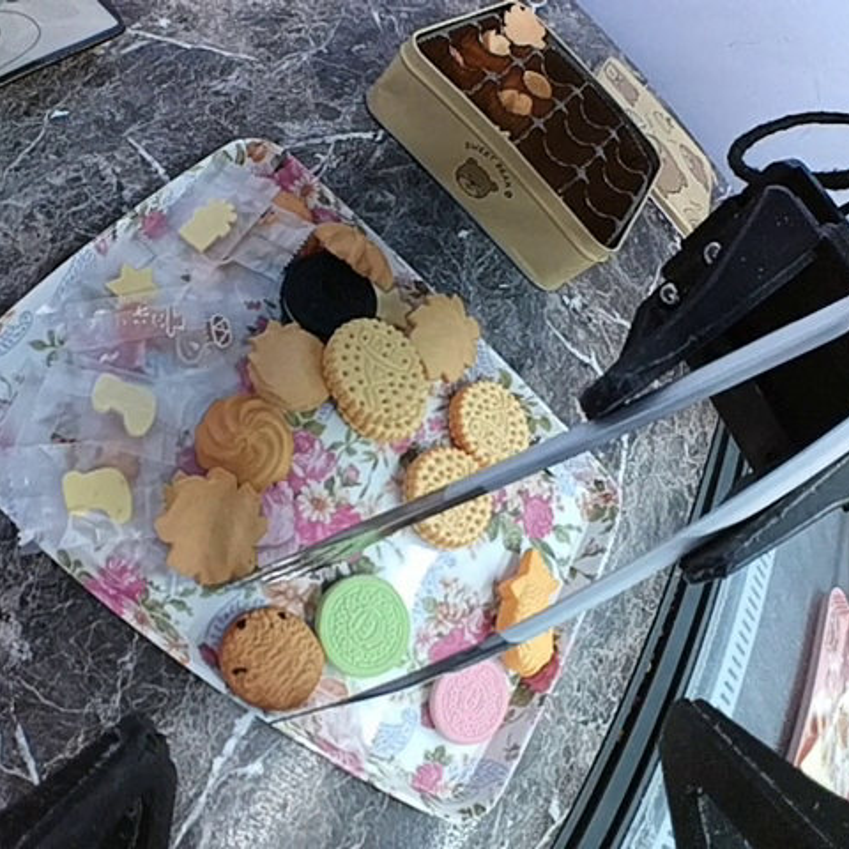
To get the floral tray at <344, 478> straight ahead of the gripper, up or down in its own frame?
down
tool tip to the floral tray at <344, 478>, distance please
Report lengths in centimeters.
17.9 centimeters
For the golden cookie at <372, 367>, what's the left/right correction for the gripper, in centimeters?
left by 1.8 centimeters
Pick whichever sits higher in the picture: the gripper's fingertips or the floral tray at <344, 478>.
the floral tray at <344, 478>
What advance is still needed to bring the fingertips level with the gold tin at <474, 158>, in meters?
0.308 meters
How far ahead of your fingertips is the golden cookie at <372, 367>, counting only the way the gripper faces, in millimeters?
185 millimeters
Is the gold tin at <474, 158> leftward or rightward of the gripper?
right
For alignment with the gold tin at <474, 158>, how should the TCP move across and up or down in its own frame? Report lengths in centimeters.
right by 3.6 centimeters and up by 9.7 centimeters
